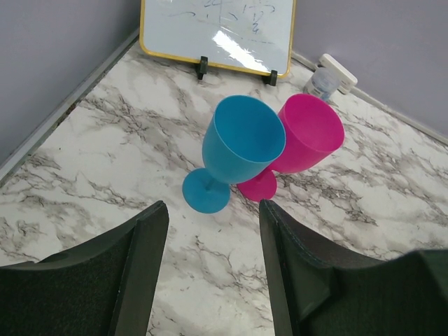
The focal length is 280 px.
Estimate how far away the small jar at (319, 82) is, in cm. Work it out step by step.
True span ≈ 5.5 cm
Edges: (311, 77), (333, 92)
Apparent span = √((333 − 311)² + (92 − 77)²) = 27 px
Distance from the camera = focal length × true span / apparent span = 280 × 5.5 / 27 = 57.0 cm
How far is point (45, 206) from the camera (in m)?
0.34
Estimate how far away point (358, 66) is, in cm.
65.1
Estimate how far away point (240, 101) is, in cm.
30.3
